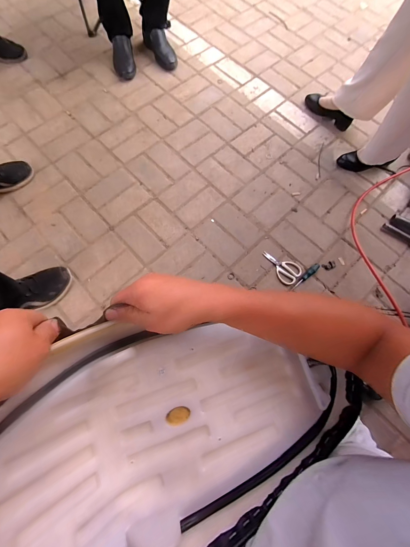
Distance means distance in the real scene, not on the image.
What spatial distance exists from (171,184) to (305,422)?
0.85 metres

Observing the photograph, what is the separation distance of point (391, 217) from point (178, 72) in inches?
43.46

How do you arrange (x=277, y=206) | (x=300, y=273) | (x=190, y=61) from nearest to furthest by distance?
(x=300, y=273) < (x=277, y=206) < (x=190, y=61)

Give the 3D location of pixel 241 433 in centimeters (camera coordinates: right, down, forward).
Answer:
(5.0, 21.4, 32.4)

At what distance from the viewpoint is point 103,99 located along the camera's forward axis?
1.05 metres

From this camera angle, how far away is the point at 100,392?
30.8 centimetres

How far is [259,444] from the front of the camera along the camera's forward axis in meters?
0.33

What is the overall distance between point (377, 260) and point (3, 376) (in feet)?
3.31

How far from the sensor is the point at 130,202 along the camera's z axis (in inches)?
35.54

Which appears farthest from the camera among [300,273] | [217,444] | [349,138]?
[349,138]

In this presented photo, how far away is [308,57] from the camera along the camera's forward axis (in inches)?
46.08

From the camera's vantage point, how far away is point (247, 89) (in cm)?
109.3

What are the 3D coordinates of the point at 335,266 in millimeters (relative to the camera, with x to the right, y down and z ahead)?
(457, -23, 845)

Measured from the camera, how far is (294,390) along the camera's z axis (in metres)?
0.35

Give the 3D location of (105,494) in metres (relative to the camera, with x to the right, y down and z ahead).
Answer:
(-0.115, 0.253, 0.277)

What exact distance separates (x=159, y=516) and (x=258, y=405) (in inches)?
6.64

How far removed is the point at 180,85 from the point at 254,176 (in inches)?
22.65

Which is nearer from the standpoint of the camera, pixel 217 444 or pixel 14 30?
pixel 217 444

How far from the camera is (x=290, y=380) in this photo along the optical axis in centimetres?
35.8

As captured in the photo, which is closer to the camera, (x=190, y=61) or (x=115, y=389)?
(x=115, y=389)

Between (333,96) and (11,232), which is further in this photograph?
(333,96)

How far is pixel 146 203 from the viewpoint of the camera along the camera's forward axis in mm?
904

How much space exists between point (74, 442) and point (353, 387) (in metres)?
0.39
